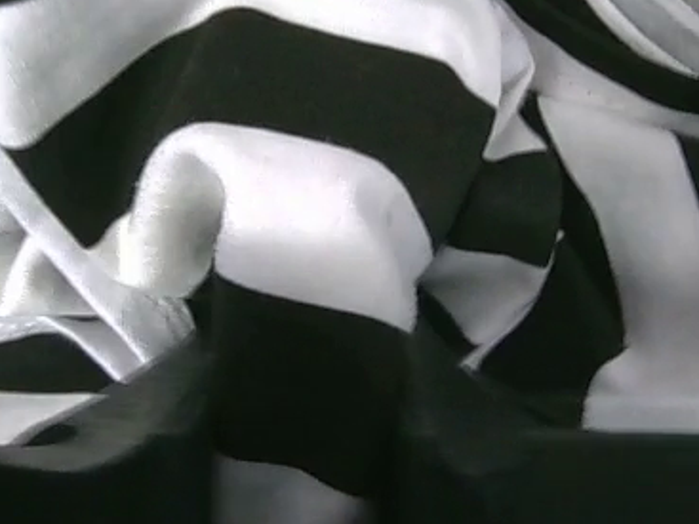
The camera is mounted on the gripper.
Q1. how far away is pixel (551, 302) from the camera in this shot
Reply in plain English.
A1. Estimated at 5.0 inches.

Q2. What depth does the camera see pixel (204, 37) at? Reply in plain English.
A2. Roughly 3.8 inches from the viewpoint.

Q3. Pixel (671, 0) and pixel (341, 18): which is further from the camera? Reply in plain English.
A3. It would be pixel (671, 0).

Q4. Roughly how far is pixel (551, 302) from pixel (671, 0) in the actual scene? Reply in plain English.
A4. approx 2.2 inches

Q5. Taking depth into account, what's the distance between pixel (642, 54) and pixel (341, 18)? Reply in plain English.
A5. Roughly 2.3 inches.

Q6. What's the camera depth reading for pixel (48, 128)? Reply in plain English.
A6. 3.8 inches.

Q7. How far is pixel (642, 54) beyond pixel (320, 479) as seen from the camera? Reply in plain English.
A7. It's 1.2 inches deeper.

